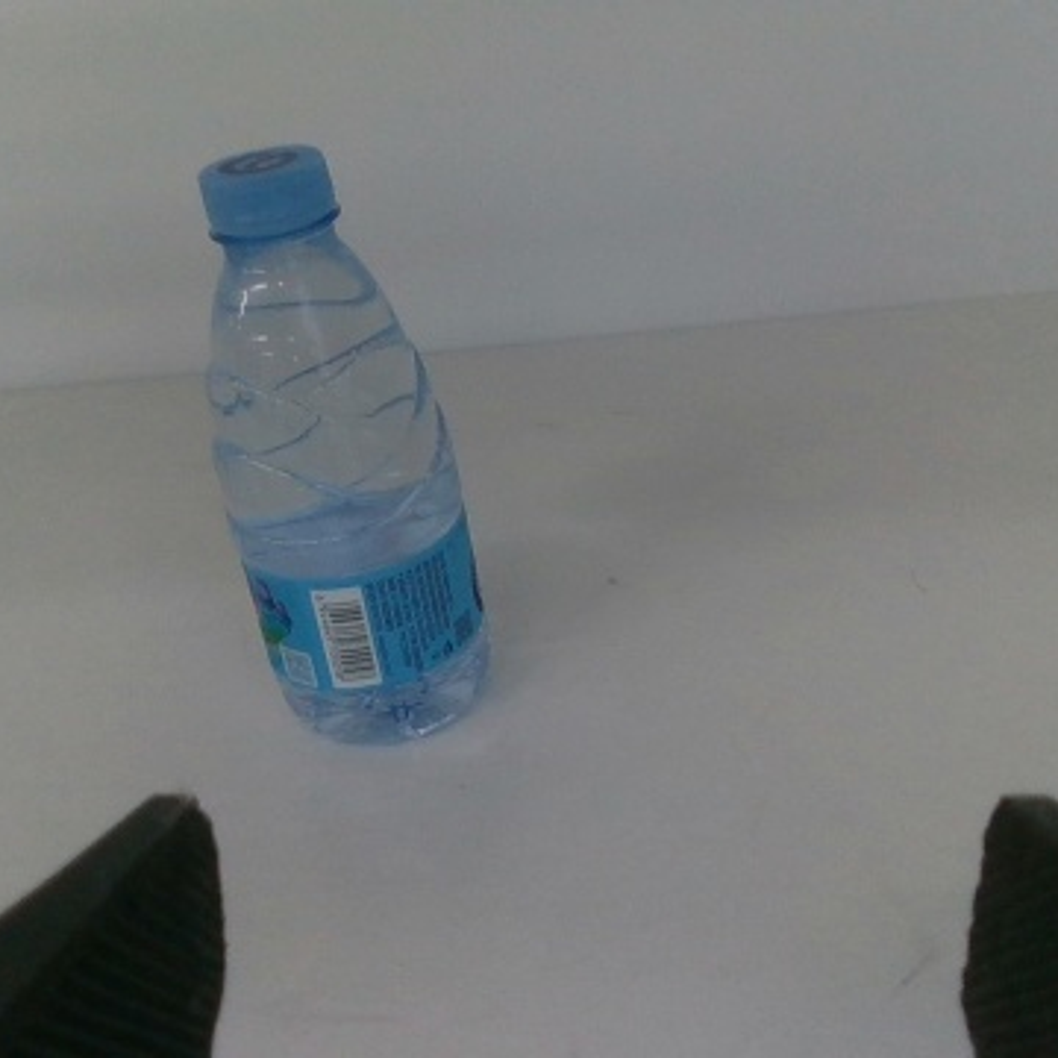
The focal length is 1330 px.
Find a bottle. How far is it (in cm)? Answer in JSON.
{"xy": [336, 465], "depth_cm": 34.0}
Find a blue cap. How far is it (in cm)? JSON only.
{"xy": [265, 186], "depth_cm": 31.4}
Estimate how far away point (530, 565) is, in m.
0.470
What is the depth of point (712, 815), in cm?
35.1
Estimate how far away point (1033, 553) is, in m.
0.439
